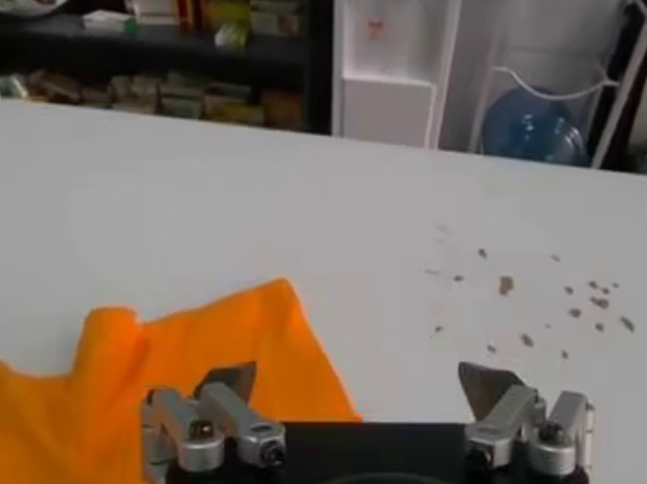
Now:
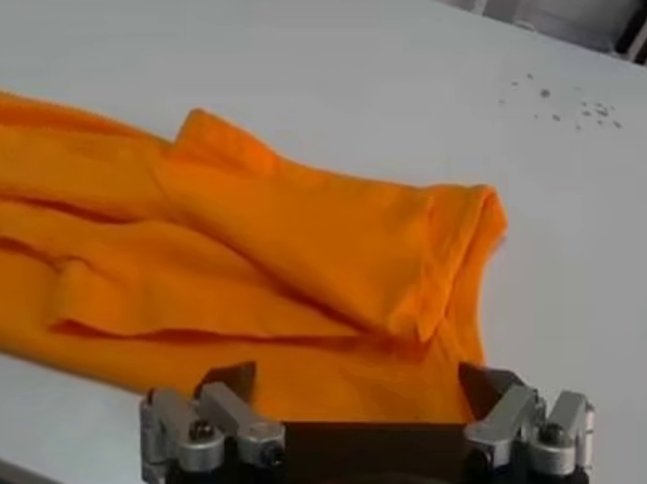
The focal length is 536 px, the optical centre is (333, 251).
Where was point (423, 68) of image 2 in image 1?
[316, 286]
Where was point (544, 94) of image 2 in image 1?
[506, 287]
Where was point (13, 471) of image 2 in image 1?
out of view
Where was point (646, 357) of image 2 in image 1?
out of view
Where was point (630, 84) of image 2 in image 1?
[635, 221]
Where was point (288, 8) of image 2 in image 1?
[124, 217]
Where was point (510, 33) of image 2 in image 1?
[452, 169]
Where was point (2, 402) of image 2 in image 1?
out of view
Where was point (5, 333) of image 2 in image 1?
out of view
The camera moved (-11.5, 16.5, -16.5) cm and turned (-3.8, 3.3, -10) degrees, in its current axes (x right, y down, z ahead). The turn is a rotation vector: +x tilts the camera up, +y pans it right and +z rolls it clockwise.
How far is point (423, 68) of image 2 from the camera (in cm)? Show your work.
Match in image 1: (316, 286)
Lens distortion: small
Corrected for the turn = (316, 286) rotated by (3.8, -3.3, 10) degrees = (282, 244)
Shift in y = 244 - 68 = 176 px
Pixels from centre = 244 - 251 = -7 px
Depth = (focal length · move down - pixels from centre · move ahead) / shift = (536 · 16.5 - (-7) · (-16.5)) / 176 = (8844 - 115.5) / 176 = 8728.5 / 176 = 49.6 cm
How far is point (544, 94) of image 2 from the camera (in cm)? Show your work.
Match in image 1: (506, 287)
Lens distortion: small
Corrected for the turn = (506, 287) rotated by (3.8, -3.3, 10) degrees = (466, 277)
Shift in y = 277 - 94 = 183 px
Pixels from centre = 277 - 251 = 26 px
Depth = (focal length · move down - pixels from centre · move ahead) / shift = (536 · 16.5 - 26 · (-16.5)) / 183 = (8844 - (-429)) / 183 = 9273 / 183 = 50.7 cm
